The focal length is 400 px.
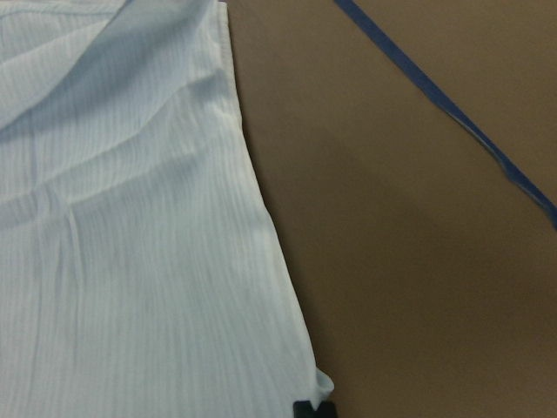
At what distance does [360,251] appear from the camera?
0.801 ft

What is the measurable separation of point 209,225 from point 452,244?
0.482 ft

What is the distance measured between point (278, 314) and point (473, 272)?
116 mm

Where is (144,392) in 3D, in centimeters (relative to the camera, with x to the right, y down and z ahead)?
(-8.0, 10.9, 23.8)

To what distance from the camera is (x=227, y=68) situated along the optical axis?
0.898ft

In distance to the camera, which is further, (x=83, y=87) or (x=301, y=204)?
(x=83, y=87)

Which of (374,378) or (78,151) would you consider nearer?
(374,378)

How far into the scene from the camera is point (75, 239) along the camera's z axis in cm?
25.9

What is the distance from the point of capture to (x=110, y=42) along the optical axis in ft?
0.935

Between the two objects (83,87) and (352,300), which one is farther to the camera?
(83,87)

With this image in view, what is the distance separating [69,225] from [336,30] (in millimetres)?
218

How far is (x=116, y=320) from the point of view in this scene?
246mm

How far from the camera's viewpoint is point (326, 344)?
9.31 inches

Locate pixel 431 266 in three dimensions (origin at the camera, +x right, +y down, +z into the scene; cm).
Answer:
(9.0, 3.5, 23.9)

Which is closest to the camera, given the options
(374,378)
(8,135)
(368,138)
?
(374,378)

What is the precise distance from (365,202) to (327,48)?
10.7 cm

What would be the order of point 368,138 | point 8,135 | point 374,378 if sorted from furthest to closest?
point 8,135
point 368,138
point 374,378

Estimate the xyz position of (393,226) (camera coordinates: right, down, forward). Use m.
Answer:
(0.069, 0.012, 0.245)

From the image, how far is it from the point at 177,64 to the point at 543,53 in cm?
23.9

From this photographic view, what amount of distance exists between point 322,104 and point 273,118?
3.3 centimetres

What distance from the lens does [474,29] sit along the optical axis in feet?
0.858

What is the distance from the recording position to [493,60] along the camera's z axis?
0.257 meters

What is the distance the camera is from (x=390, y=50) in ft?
0.867
